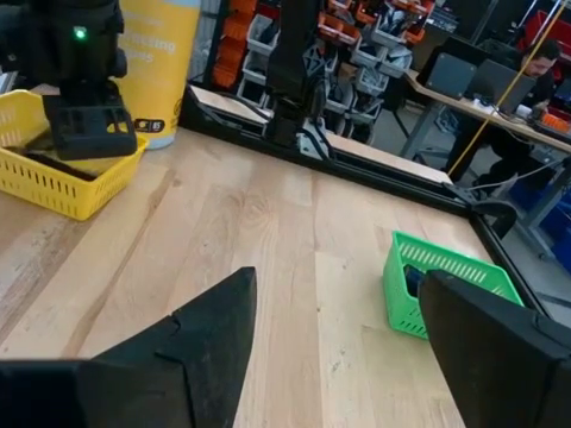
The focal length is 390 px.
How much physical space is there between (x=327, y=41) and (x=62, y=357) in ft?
6.72

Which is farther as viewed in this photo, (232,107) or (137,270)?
(232,107)

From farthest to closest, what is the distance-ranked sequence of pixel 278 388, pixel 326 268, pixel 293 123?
pixel 293 123, pixel 326 268, pixel 278 388

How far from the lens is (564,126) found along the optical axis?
7.843 feet

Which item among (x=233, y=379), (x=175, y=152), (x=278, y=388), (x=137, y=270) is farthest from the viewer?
(x=175, y=152)

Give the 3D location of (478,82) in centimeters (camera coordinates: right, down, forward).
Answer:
(104.5, -71.1, 203.9)

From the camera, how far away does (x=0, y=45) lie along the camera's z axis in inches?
10.32

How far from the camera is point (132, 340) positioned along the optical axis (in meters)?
0.07

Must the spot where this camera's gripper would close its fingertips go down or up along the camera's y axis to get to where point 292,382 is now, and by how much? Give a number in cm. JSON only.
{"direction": "down", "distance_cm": 11.7}

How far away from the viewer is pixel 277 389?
11.86 inches

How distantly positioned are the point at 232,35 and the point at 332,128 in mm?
857

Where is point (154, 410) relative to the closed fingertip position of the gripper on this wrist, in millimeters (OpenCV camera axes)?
(-31, 6, -59)

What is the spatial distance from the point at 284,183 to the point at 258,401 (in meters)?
0.33

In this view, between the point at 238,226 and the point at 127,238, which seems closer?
the point at 127,238

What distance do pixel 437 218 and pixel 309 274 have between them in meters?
0.32

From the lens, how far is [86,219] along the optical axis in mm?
378

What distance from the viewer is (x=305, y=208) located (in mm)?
527

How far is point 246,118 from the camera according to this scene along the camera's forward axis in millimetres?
660

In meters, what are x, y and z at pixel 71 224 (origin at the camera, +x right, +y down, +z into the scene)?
(-0.201, 0.010, 0.370)

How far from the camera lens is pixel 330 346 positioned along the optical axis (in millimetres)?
352

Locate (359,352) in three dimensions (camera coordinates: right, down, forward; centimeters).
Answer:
(7.0, 13.0, 35.7)

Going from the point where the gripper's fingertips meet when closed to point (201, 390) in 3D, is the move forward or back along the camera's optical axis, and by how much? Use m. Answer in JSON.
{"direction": "back", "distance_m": 0.043}

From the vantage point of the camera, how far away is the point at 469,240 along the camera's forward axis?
0.61 metres

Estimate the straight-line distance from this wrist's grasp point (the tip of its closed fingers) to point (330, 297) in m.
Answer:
0.30

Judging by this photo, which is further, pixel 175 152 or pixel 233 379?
pixel 175 152

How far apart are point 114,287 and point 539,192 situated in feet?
11.46

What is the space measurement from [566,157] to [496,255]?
9.810ft
